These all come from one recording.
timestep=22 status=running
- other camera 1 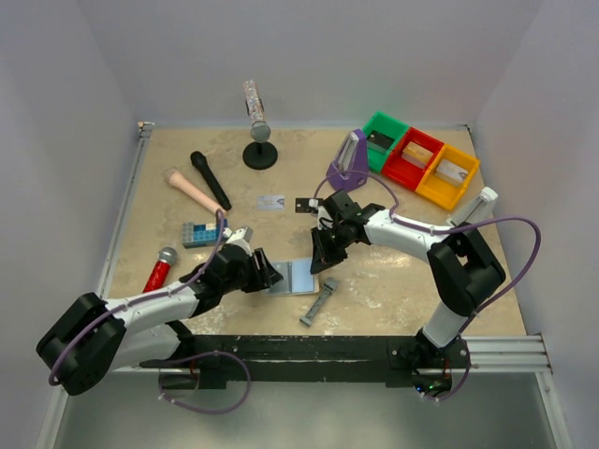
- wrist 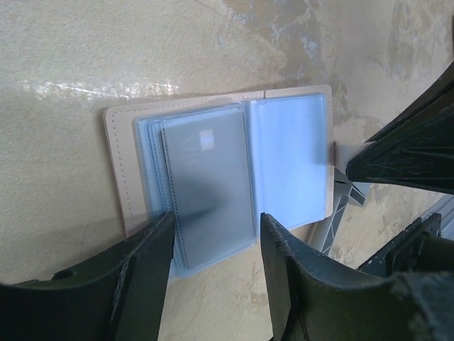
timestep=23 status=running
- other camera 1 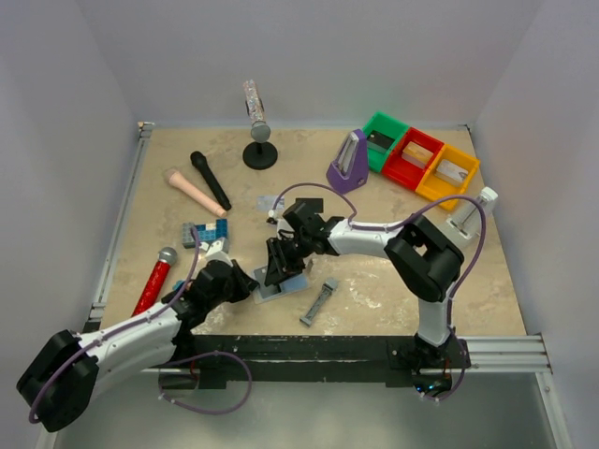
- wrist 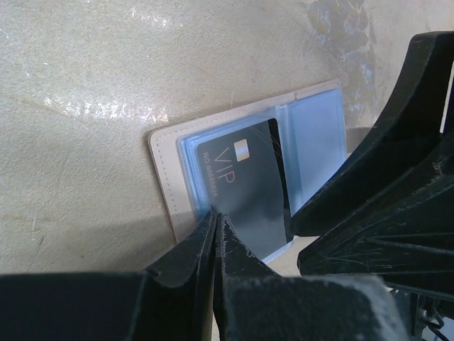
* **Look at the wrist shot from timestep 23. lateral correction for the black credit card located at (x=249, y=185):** right
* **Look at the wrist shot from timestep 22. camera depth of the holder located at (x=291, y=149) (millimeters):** 193
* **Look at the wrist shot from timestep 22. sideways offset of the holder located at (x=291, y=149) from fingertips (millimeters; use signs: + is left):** -50
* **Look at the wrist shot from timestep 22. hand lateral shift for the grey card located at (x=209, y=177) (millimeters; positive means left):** 4
